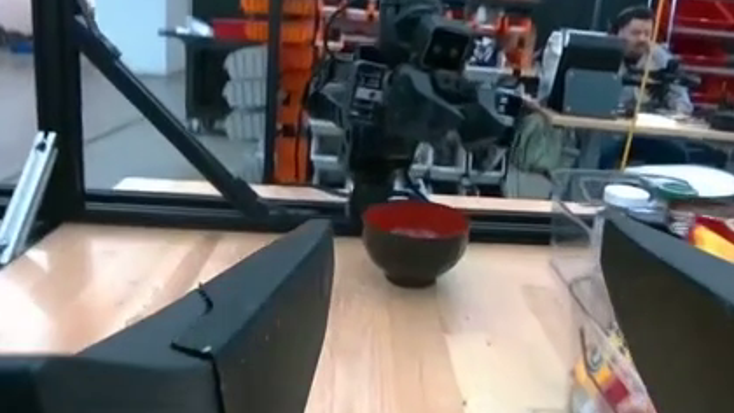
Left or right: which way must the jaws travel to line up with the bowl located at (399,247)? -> left
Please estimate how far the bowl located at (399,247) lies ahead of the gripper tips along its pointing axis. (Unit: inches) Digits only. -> 15.0
